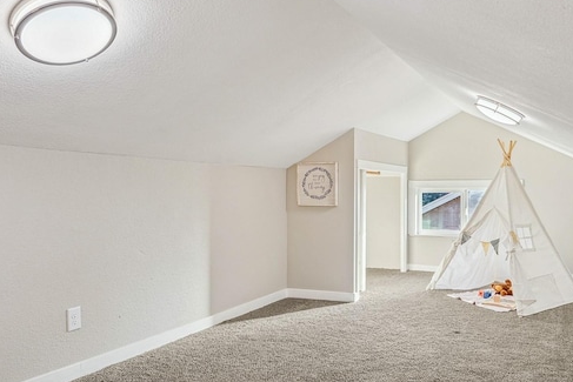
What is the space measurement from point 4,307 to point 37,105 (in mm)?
1110

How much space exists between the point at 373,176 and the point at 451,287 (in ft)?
6.94

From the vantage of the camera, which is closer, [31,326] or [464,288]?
[31,326]

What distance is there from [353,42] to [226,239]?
212cm

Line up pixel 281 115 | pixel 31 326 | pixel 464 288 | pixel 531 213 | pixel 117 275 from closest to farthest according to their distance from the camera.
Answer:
pixel 31 326
pixel 117 275
pixel 281 115
pixel 531 213
pixel 464 288

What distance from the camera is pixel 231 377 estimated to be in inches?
128

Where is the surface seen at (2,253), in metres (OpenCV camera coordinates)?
(-1.52, 0.34, 2.91)

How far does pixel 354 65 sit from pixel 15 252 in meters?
2.59

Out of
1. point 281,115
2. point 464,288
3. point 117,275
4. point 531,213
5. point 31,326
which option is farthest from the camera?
point 464,288

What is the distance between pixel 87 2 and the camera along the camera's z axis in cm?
204

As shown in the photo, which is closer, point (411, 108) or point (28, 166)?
point (28, 166)

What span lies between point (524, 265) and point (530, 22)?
3.96 m

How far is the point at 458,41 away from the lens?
7.06ft

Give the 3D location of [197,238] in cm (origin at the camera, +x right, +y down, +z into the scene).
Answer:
(-74, 39, 440)

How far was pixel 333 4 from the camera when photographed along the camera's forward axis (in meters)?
3.03

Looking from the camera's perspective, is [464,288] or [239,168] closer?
[239,168]

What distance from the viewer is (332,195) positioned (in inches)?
216

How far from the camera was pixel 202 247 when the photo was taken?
448 centimetres

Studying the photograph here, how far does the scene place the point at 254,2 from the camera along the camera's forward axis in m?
2.68

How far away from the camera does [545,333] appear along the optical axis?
410 centimetres

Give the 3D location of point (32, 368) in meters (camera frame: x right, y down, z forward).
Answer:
(-1.44, 1.01, 3.05)

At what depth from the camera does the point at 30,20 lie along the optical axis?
79.2 inches

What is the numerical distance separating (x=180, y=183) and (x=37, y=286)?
1407 mm
